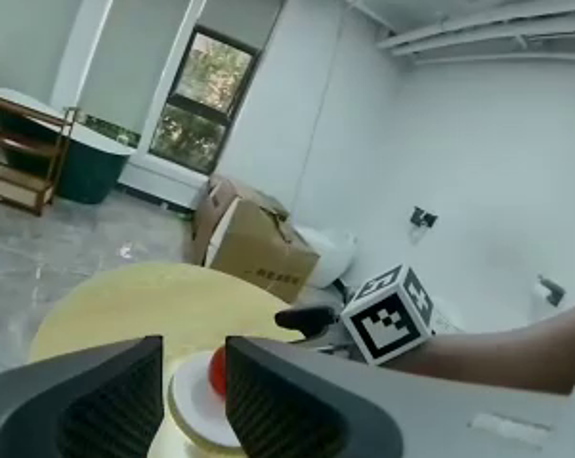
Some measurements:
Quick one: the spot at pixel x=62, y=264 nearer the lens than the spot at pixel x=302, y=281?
Yes
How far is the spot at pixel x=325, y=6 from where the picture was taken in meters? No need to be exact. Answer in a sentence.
Along the camera's viewing axis, the spot at pixel x=325, y=6 is 2.6 m out.
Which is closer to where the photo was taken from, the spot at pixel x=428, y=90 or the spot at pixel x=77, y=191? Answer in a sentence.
Of the two, the spot at pixel x=428, y=90 and the spot at pixel x=77, y=191, the one nearest the camera is the spot at pixel x=77, y=191.
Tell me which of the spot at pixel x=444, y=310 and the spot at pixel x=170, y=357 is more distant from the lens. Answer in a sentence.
Of the spot at pixel x=444, y=310 and the spot at pixel x=170, y=357, the more distant from the viewpoint is the spot at pixel x=444, y=310.
